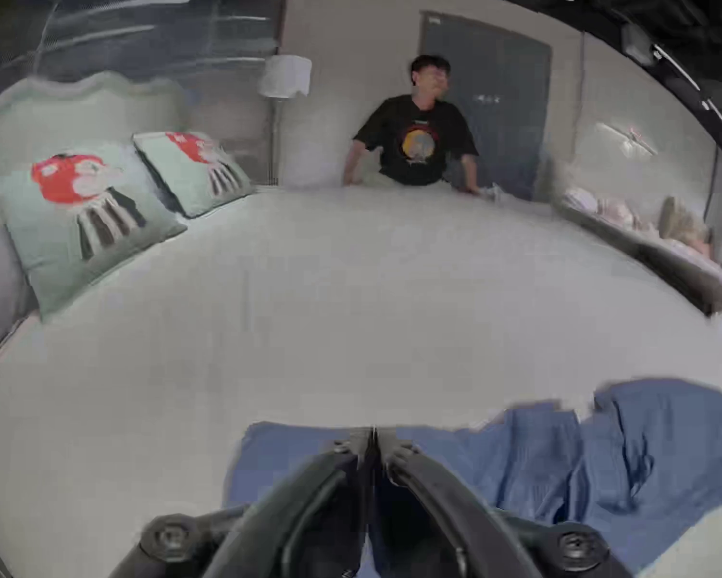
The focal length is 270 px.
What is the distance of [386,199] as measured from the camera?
2.936 ft

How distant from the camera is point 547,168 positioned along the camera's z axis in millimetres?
2361

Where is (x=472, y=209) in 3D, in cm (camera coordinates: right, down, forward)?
(35.6, -26.6, 82.1)

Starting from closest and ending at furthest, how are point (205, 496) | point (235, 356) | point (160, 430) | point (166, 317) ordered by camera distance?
point (205, 496) < point (160, 430) < point (235, 356) < point (166, 317)

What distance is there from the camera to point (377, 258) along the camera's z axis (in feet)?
1.41

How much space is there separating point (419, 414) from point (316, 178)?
2.81 metres

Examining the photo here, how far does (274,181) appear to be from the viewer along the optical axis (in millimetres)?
2494

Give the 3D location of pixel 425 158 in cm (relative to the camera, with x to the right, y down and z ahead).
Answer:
(33.0, -70.2, 133.1)

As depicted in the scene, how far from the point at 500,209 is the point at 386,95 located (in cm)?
209.6

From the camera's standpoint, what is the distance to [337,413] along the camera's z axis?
0.18 metres

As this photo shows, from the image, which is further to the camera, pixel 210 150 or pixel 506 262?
pixel 210 150

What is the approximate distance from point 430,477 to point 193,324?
1.009ft

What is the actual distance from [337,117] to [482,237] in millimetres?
2455

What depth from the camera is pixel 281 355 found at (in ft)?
0.78

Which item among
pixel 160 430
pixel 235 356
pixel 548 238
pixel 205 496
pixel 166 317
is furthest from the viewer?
pixel 548 238

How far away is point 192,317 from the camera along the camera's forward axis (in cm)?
29.6

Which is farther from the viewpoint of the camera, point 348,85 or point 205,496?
point 348,85

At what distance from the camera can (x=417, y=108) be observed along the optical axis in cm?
123.4

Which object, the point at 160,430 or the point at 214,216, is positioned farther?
the point at 214,216

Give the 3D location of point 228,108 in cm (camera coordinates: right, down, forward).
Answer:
(-97.9, -132.7, 158.4)

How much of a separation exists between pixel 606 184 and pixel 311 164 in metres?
3.24

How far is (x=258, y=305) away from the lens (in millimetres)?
315

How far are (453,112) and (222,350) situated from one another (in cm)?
153.7
